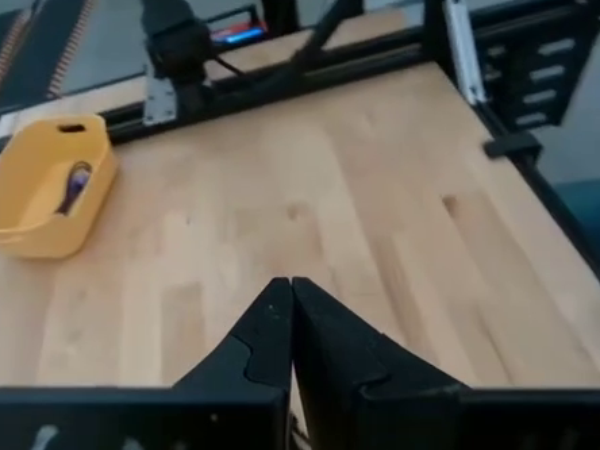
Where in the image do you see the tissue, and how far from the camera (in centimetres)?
can't see any tissue
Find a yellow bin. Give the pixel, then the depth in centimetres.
(38, 184), 60.3 centimeters
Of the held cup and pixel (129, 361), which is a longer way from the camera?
not in frame
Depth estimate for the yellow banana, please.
yellow banana not visible
